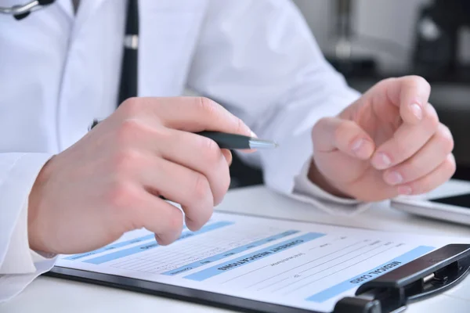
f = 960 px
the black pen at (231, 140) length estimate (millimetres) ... 128
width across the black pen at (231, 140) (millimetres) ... 10
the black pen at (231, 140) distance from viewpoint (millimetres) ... 664
